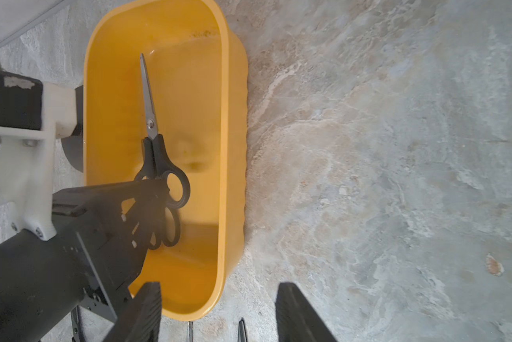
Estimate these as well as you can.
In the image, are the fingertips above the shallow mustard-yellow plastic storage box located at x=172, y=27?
no

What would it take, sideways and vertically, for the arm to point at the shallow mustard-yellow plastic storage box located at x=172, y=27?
1.9 inches left, 2.6 inches up

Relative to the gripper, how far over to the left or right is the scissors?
2.1 inches left

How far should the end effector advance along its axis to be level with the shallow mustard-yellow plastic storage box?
~8.8 inches

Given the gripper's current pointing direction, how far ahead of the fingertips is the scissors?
~5.6 inches

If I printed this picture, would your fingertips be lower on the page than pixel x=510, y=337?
no

